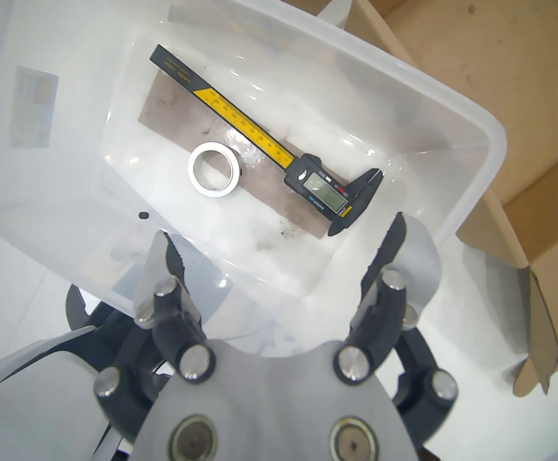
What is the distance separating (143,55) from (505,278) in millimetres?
425

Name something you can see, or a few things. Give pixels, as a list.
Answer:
- bin (392, 109)

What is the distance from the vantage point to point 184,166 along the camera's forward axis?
205mm

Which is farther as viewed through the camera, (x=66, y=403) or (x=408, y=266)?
(x=66, y=403)

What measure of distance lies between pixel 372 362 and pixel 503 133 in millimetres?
117

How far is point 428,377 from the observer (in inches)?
2.46

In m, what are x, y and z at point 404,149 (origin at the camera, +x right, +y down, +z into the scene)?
(0.109, -0.062, 0.177)

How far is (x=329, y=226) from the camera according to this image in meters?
0.205

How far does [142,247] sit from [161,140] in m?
0.110

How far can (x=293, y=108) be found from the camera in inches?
7.24

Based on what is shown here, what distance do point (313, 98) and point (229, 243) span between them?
160 mm

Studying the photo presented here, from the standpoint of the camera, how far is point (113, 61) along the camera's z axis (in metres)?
0.184

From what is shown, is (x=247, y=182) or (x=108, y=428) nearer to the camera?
(x=247, y=182)

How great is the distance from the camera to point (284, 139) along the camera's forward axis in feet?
0.626

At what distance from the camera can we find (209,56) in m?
0.179

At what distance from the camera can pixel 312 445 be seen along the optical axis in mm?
43

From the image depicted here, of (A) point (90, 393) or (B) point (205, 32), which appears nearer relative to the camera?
(B) point (205, 32)

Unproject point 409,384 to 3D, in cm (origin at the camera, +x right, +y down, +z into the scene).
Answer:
(4.6, 5.6, 6.8)
